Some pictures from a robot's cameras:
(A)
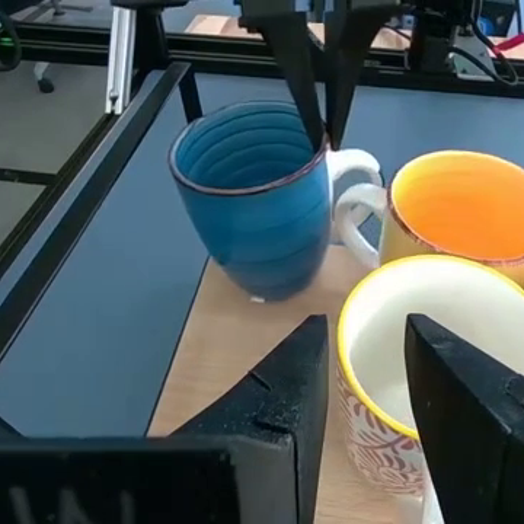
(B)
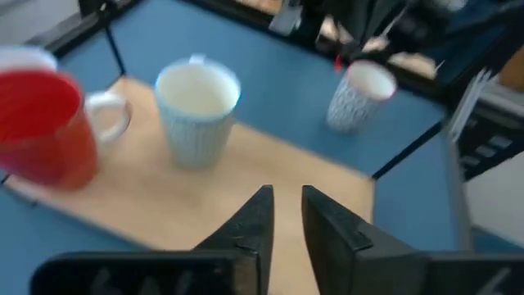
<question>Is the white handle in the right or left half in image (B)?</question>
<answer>left</answer>
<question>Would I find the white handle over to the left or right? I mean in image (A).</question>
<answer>right</answer>
